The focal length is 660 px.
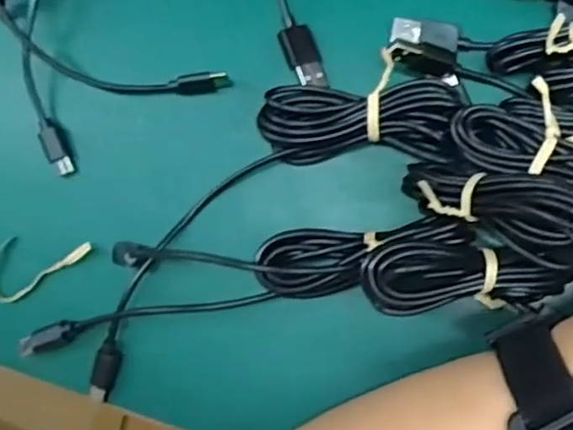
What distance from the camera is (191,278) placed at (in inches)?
12.43

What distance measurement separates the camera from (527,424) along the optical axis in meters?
0.216

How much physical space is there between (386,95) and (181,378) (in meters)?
0.157

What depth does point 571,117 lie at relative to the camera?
258mm

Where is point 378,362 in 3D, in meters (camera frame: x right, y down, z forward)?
(0.044, 0.068, 0.309)

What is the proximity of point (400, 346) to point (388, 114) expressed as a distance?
107mm

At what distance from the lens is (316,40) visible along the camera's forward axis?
12.09 inches

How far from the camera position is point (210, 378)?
31.7 cm

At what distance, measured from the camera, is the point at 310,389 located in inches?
12.40

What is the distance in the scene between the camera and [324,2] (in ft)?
1.017

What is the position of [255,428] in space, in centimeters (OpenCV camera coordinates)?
(-1.2, 9.6, 31.4)

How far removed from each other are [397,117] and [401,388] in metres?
0.111

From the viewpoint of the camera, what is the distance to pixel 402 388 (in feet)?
0.832

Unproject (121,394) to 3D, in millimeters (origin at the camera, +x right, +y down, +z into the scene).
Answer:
(-70, 78, 314)

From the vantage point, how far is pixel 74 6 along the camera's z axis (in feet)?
1.099
